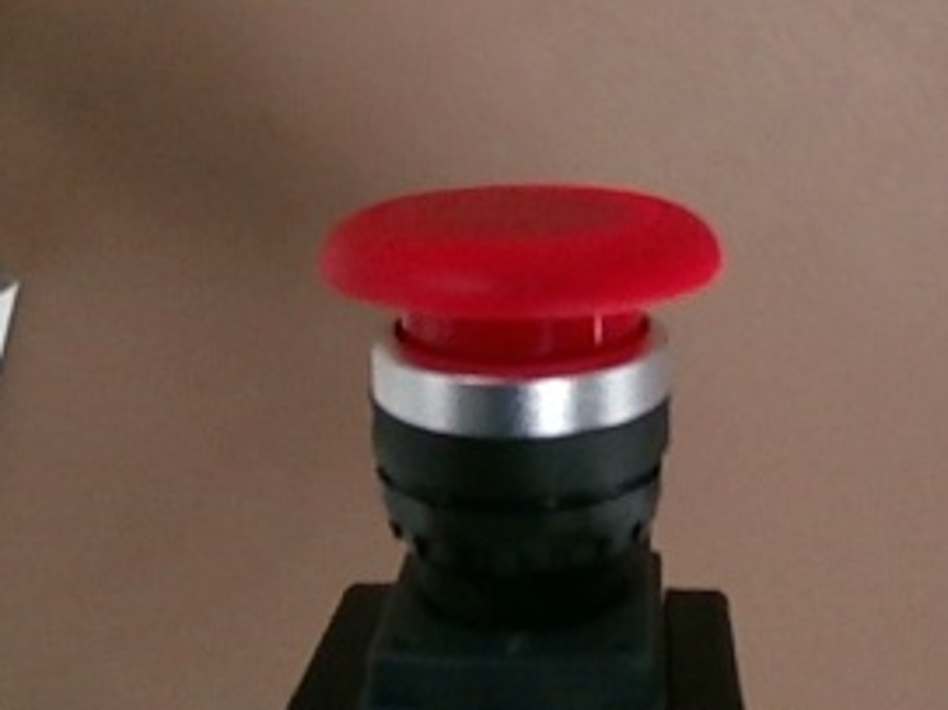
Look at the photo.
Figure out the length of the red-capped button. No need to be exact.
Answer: Approx. 4 cm
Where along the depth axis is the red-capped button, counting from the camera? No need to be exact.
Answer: Approx. 12 cm
